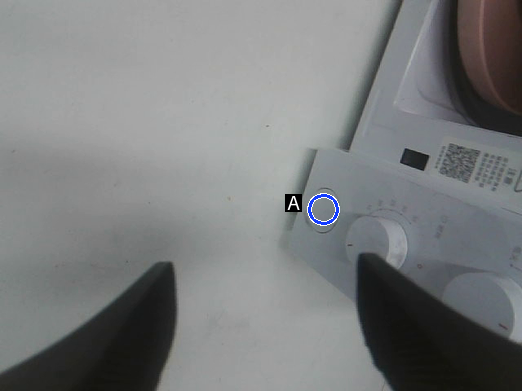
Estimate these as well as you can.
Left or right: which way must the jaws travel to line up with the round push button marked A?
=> right
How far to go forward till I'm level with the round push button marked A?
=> ~187 millimeters
